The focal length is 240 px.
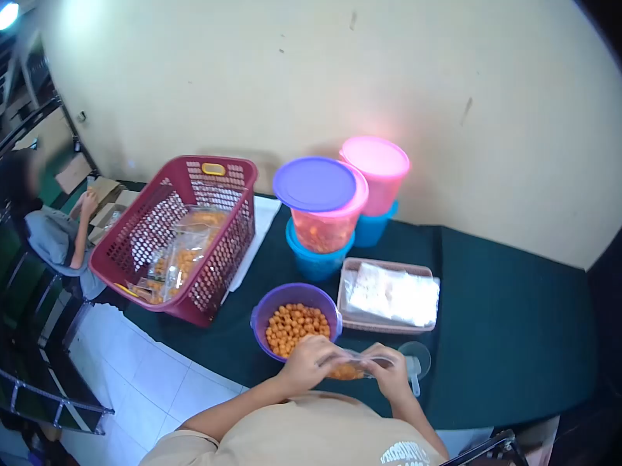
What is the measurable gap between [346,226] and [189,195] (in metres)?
0.67

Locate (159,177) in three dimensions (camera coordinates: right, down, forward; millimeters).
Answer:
(-590, -223, 784)

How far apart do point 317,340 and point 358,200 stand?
338 mm

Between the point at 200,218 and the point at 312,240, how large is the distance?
18.79 inches

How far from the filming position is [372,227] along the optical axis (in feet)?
2.60

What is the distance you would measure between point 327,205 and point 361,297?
32.9 cm

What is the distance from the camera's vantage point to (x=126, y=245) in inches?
26.00

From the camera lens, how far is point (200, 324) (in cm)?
64.1

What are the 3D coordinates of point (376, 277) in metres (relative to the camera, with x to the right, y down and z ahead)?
(0.217, 0.146, 0.753)

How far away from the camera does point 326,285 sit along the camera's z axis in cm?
80.5

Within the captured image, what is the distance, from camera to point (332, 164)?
2.030 feet

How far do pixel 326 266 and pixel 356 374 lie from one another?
36.3 cm

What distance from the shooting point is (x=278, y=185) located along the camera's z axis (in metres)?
0.58

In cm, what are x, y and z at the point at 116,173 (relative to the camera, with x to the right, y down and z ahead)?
(-145.0, -45.9, 130.4)

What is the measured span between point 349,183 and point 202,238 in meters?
0.47

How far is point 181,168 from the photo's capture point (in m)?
0.83

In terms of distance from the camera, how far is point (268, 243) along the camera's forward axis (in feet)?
3.11

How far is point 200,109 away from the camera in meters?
0.91
